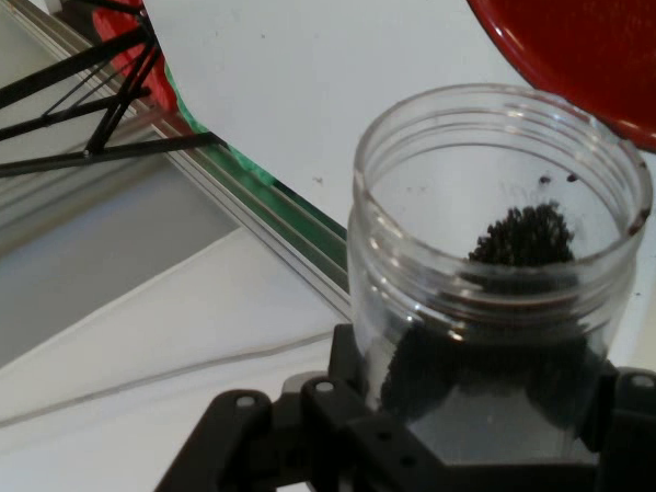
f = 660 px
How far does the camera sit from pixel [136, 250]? 92.8 cm.
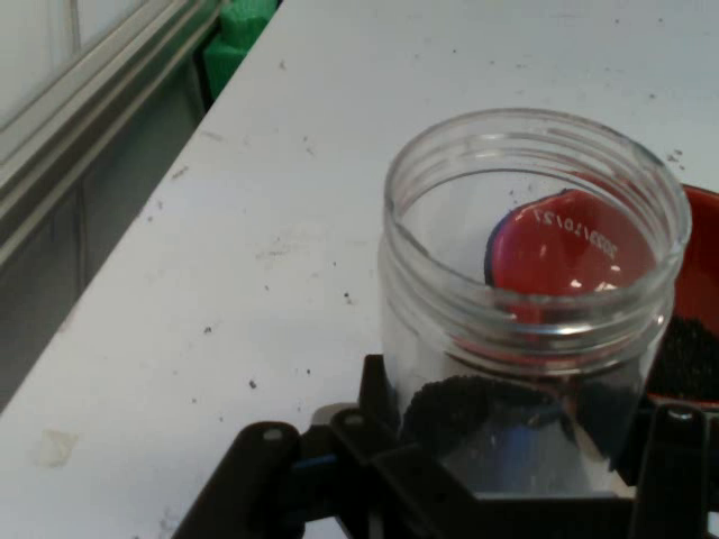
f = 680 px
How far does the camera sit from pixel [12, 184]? 53.5 cm.
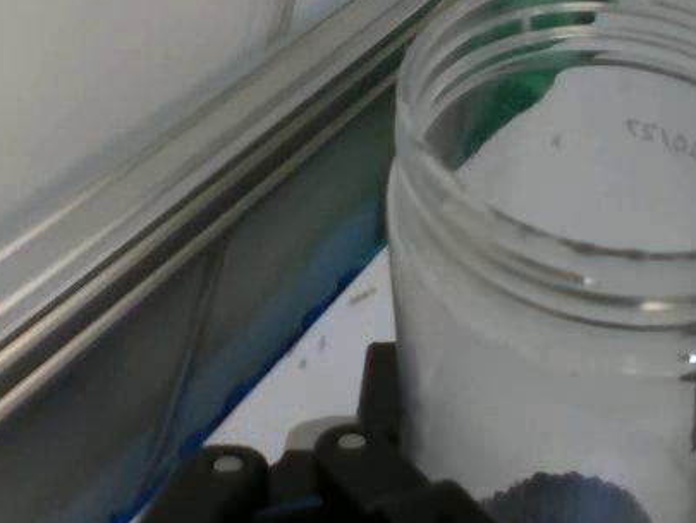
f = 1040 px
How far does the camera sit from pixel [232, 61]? 73.4 cm.
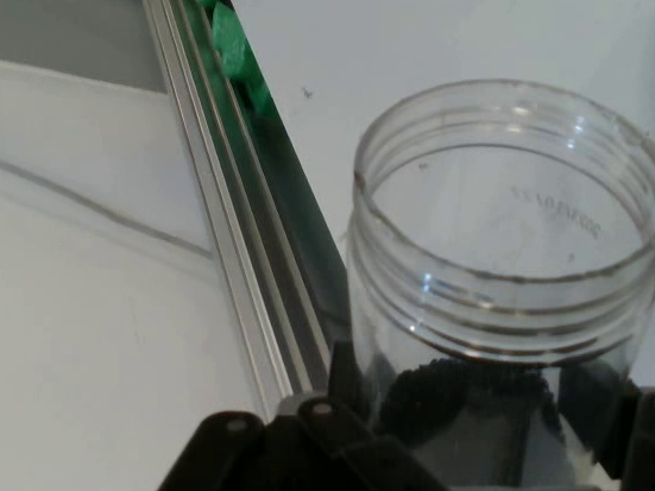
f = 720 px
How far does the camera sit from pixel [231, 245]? 67.8 cm.
